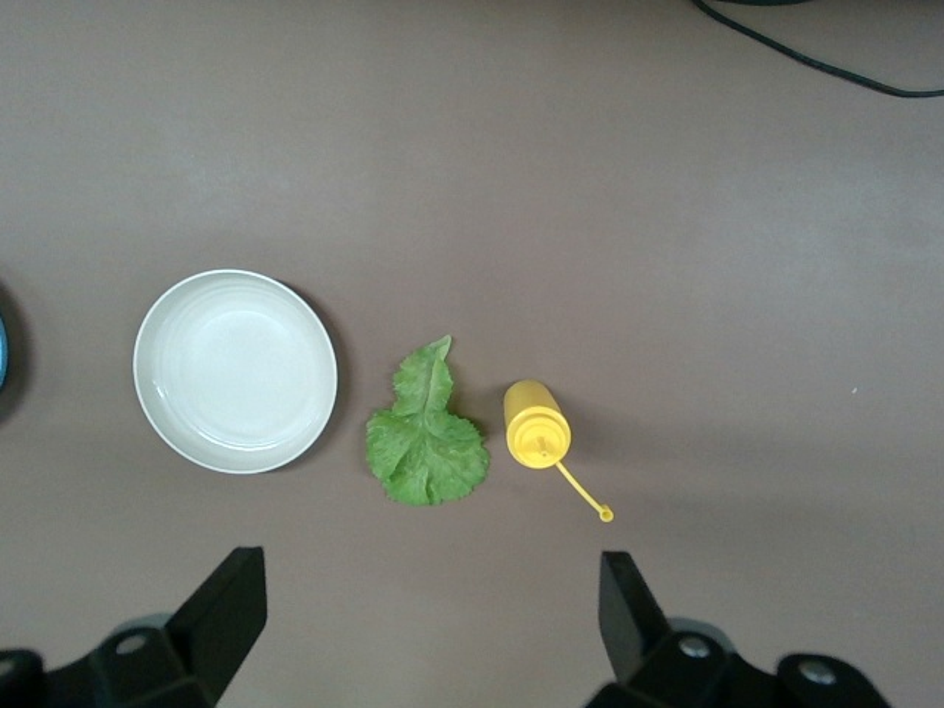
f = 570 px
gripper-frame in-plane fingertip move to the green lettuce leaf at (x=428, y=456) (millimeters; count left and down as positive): (32, 85)
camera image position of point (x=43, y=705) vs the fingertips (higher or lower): lower
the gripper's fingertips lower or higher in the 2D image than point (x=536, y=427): lower
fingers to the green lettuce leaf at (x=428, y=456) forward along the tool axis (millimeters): 393
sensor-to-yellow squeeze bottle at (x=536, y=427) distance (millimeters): 416
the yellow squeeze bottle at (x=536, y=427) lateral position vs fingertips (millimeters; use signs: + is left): -57
